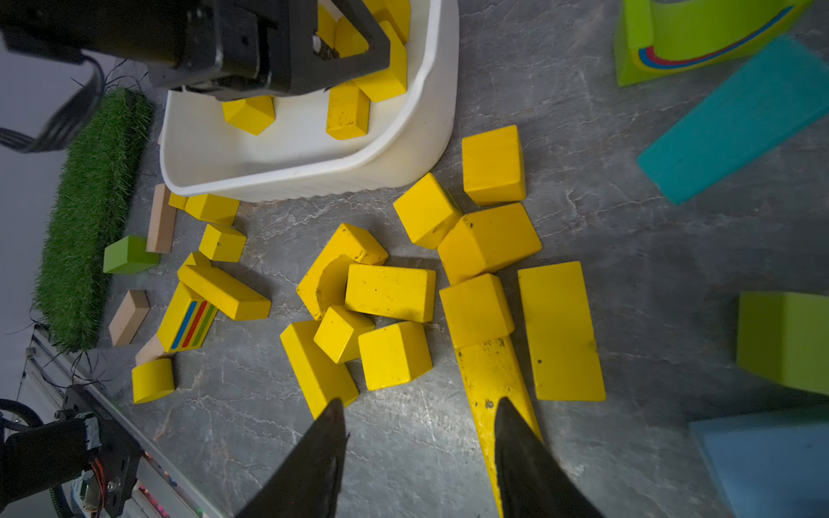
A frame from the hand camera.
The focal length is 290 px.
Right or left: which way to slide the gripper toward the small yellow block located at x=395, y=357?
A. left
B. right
A. left
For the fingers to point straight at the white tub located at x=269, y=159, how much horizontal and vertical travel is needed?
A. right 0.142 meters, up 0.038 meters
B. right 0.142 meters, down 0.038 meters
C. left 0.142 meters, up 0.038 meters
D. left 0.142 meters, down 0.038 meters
C. left 0.142 meters, up 0.038 meters
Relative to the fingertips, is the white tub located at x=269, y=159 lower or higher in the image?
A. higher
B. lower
A. higher
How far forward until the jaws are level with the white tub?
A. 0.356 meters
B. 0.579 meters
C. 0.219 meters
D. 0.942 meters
C. 0.219 meters
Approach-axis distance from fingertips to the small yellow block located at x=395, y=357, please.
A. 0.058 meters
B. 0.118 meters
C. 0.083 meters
A. 0.058 meters
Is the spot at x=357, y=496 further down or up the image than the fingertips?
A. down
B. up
A. down
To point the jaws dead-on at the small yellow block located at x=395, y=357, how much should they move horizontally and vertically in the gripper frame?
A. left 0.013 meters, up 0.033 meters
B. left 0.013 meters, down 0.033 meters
B. left 0.013 meters, down 0.033 meters
